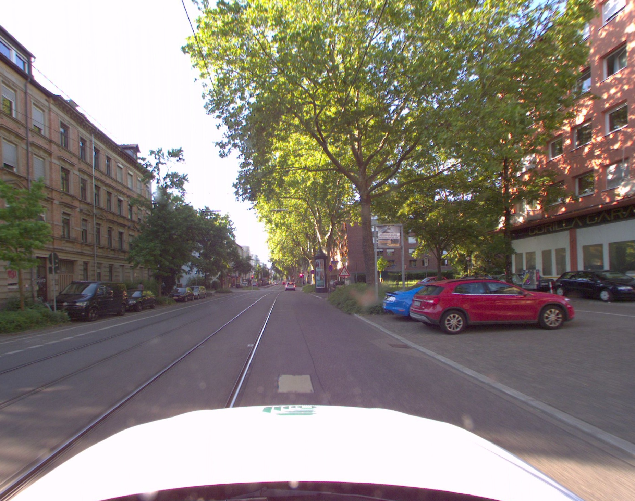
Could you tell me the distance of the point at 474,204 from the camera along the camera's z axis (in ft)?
75.8

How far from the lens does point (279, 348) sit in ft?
23.9

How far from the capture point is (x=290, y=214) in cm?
4817

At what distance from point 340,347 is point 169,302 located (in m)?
23.8

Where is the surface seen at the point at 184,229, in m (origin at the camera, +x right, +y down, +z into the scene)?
(-10.70, -1.65, 25.71)

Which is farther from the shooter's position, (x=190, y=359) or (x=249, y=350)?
(x=249, y=350)

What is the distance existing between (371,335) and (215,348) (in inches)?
181

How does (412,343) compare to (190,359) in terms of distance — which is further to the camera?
(412,343)

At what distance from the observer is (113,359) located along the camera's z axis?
20.6ft

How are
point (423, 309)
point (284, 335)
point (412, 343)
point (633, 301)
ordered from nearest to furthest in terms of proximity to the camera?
point (412, 343) < point (284, 335) < point (423, 309) < point (633, 301)

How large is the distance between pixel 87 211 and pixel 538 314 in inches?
1202

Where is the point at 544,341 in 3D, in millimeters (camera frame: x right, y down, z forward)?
(5186, 2114, 8103)

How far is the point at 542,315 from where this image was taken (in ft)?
31.8

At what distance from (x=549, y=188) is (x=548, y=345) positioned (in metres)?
19.2

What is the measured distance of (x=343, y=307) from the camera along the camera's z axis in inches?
660

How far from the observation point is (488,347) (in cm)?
762

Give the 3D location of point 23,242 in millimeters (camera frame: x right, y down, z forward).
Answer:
(-11356, -309, 11784)

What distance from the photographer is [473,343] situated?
8.16m

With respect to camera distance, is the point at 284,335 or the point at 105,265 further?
the point at 105,265

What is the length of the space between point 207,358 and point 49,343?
224 inches

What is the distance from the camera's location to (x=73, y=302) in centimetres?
1442

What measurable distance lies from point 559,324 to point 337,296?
39.2ft

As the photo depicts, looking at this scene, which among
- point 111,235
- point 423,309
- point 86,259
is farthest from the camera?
point 111,235
